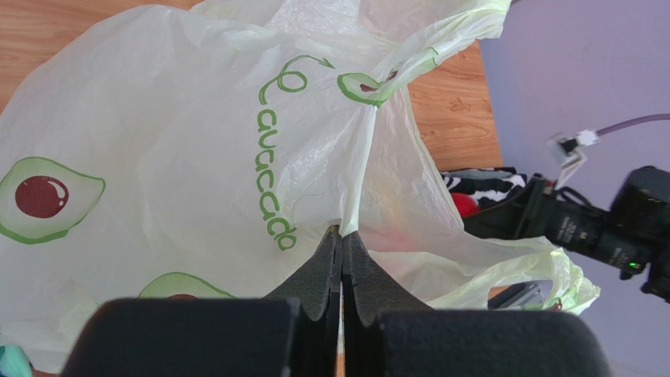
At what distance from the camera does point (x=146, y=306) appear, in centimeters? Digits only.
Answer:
3
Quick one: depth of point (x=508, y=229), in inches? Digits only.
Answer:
17
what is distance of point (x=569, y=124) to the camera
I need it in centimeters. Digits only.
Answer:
78
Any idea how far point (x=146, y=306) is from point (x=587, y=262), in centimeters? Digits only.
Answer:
97
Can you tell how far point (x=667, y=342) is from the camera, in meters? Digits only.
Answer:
0.68
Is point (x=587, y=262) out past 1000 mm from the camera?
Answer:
No.
